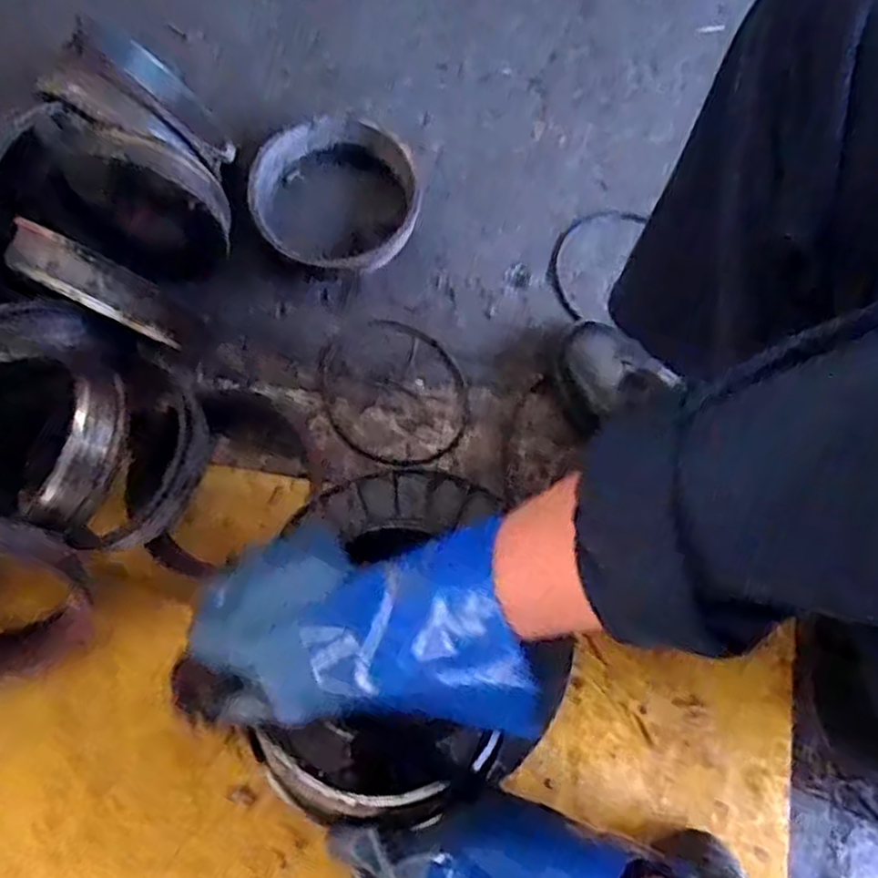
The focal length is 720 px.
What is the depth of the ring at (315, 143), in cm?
75.9
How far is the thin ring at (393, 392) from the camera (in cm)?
74.0
